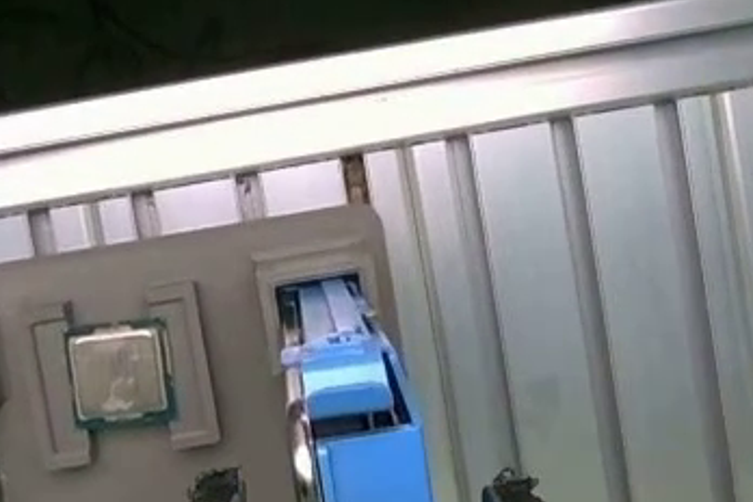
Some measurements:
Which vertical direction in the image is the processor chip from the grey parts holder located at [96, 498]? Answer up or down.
Up

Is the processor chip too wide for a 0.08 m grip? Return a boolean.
False

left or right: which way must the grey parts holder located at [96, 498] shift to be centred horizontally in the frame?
Right

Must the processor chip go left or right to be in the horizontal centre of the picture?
Right

